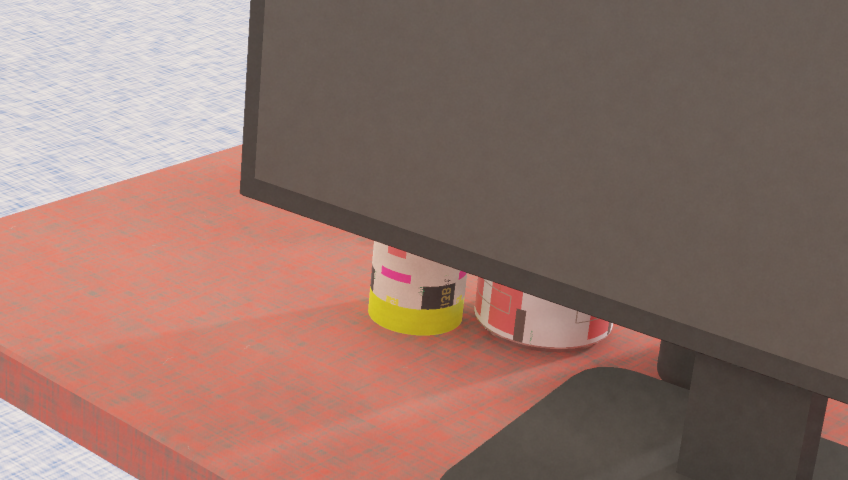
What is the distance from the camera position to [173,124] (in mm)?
3473

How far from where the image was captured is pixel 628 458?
0.873m

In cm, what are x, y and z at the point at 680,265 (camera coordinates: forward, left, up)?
(82.0, -11.0, -1.1)

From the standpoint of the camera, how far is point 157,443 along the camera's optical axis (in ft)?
2.866

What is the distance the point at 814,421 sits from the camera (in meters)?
0.832

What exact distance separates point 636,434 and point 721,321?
100 millimetres

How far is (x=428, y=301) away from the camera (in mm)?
983

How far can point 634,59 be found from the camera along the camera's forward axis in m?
0.802

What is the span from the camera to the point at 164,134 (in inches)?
134.77

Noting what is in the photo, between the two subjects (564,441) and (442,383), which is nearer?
(564,441)

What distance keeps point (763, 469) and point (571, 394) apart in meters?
0.118

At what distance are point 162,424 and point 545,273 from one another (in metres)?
0.191

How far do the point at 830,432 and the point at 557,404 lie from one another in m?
0.138

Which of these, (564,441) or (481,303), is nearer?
(564,441)

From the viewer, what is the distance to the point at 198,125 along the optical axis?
3479 millimetres

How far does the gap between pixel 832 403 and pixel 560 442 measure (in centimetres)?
16.5

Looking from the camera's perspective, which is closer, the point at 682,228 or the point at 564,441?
the point at 682,228

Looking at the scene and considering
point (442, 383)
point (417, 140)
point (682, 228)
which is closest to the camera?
point (682, 228)

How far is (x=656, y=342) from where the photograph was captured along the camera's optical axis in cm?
100.8

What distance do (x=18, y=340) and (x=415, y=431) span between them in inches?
8.14

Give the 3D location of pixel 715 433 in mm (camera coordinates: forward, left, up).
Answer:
(848, -130, -86)

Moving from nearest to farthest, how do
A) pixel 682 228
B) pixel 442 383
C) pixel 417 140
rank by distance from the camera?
pixel 682 228
pixel 417 140
pixel 442 383

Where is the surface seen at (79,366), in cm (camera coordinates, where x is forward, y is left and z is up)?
(92.7, 16.8, -6.2)
